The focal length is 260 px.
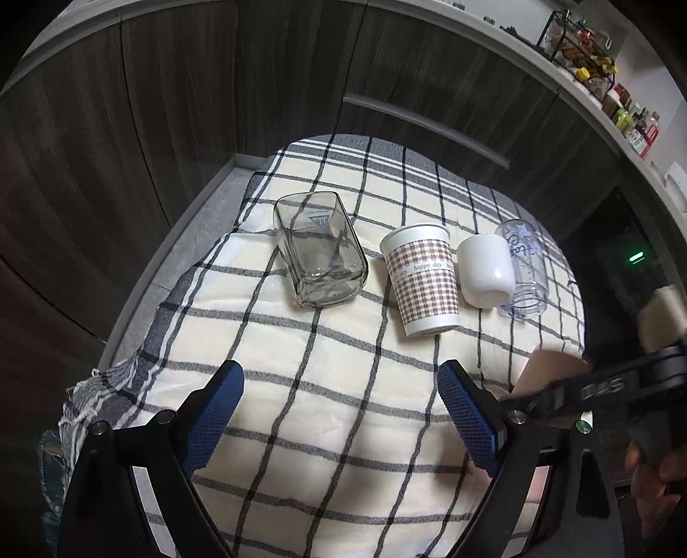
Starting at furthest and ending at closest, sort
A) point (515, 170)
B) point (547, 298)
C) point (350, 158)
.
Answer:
1. point (515, 170)
2. point (350, 158)
3. point (547, 298)

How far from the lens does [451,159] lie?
746mm

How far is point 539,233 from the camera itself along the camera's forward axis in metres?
0.399

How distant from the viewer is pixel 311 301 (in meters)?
0.226

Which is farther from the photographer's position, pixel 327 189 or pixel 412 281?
pixel 327 189

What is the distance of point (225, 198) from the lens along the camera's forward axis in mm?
885

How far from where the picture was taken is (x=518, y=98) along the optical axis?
1.556 ft

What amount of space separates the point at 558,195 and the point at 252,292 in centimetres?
105.4

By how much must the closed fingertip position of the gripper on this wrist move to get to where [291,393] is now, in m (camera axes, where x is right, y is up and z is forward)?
(-0.039, -0.047, 0.069)

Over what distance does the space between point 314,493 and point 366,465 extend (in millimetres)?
49

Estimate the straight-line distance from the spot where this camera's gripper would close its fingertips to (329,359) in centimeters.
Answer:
9.3

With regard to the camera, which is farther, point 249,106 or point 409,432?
point 249,106

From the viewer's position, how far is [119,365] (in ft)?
0.594

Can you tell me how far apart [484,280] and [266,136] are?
907mm

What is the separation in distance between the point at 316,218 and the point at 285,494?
0.752ft

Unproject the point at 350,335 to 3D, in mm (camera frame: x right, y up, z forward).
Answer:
(9, -40, 234)

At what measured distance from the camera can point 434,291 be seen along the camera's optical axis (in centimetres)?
21.2

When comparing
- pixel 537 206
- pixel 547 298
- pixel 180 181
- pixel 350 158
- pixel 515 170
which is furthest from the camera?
pixel 537 206

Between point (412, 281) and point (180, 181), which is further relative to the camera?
point (180, 181)

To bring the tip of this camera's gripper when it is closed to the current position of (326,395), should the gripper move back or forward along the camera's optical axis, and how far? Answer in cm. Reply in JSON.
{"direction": "forward", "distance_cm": 7.4}

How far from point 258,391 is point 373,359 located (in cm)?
10.3

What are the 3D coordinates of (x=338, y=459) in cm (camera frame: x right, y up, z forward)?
(-0.2, -13.3, 17.9)

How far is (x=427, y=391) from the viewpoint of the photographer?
0.222 m

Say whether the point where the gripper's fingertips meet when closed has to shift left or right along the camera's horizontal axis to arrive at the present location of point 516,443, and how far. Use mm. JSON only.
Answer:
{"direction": "right", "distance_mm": 52}

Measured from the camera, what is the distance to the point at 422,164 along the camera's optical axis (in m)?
0.404

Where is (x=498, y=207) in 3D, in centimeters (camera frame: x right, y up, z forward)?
(28.4, 15.2, 39.7)

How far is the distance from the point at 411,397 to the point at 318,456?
9.7 cm
